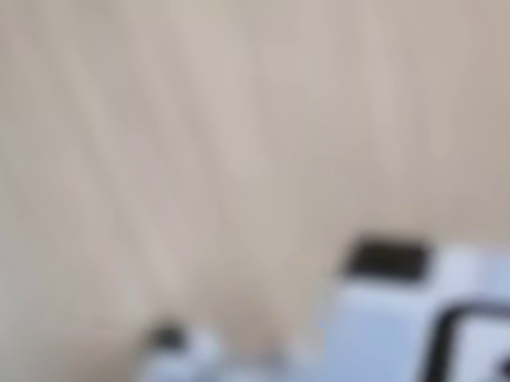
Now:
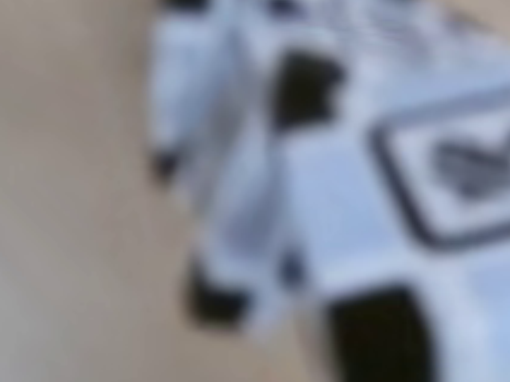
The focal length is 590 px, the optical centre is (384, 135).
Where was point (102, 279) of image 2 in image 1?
out of view
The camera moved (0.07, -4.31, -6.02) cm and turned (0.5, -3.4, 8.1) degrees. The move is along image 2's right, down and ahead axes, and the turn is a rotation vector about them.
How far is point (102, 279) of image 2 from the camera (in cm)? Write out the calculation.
Same point in image 1: out of view, so can't triangulate
Depth: about 21.9 cm
